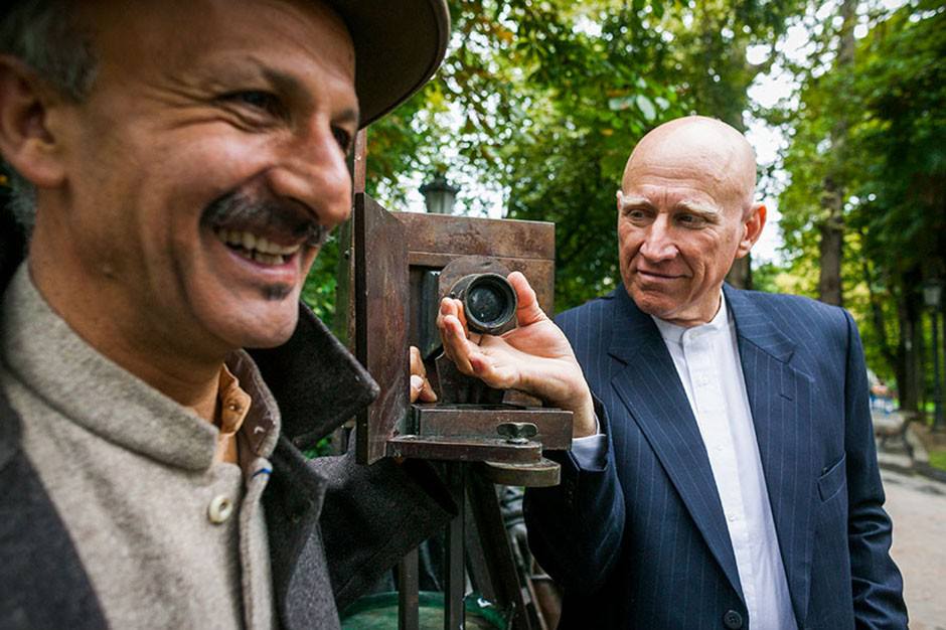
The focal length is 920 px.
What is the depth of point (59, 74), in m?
0.558
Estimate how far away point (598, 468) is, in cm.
85.7
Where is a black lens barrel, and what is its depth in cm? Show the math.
Position in the image: (486, 302)
Edges: (463, 277), (510, 328)
Span in the image = sqrt((510 - 463)**2 + (328 - 277)**2) = 69 px
Actual span ~ 6.5 cm
Depth = focal length * actual span / span in the image = 920 * 6.5 / 69 = 86.7 cm
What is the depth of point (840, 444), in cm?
97.7
